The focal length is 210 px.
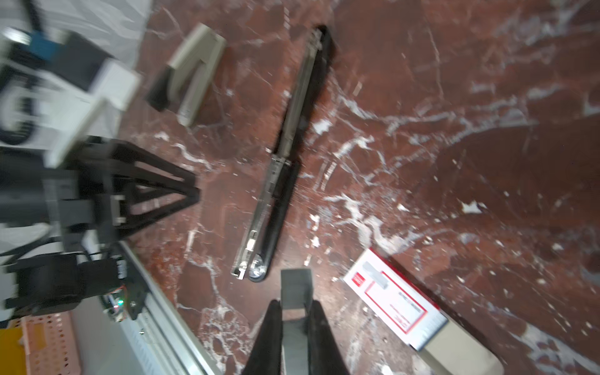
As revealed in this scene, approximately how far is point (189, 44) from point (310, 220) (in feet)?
1.01

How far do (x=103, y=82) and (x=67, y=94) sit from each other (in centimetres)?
2.7

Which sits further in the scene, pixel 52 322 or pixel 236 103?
pixel 52 322

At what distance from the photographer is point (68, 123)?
160 millimetres

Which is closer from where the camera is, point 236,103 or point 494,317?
point 494,317

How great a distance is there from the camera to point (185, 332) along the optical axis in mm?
338

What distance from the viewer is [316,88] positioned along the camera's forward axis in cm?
24.7

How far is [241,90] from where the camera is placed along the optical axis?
0.32m

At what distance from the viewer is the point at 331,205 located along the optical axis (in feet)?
0.76

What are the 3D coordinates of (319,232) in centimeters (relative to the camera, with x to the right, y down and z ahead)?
(3.0, 4.5, 23.7)

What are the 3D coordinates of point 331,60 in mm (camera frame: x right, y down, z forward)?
(46, -141, 248)

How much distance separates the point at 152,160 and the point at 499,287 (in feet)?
1.08

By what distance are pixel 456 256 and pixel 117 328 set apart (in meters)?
0.61

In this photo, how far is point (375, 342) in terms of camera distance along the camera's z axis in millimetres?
199

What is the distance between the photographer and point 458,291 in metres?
0.17

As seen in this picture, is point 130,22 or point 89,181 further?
point 130,22

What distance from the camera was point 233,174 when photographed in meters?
0.31

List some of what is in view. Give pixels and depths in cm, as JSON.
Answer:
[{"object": "staples", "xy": [294, 282], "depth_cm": 8.9}, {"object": "open stapler", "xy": [285, 194], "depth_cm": 25.3}, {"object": "worktop", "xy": [455, 97], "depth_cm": 18.4}]
